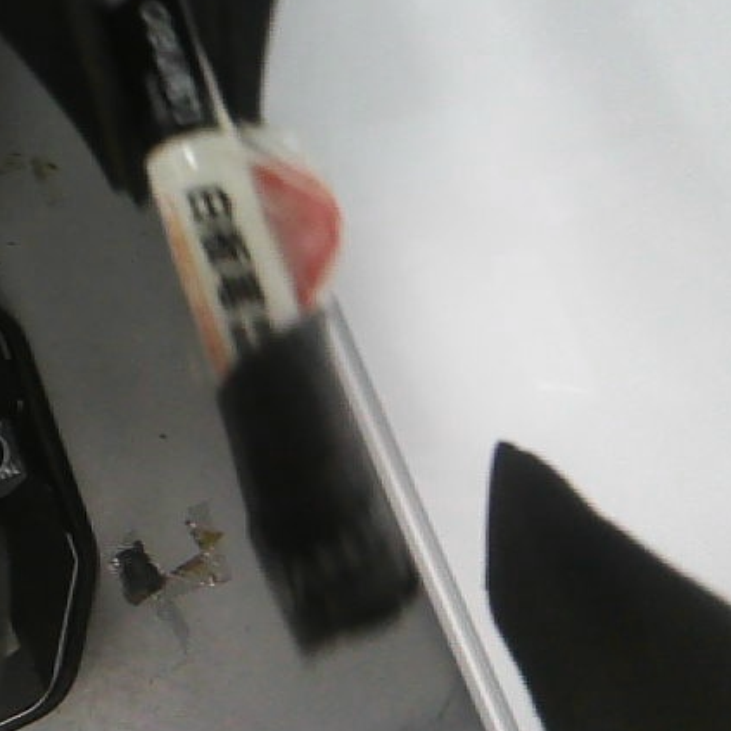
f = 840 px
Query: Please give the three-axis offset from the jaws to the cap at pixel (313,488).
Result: right 7 mm, up 14 mm and back 9 mm
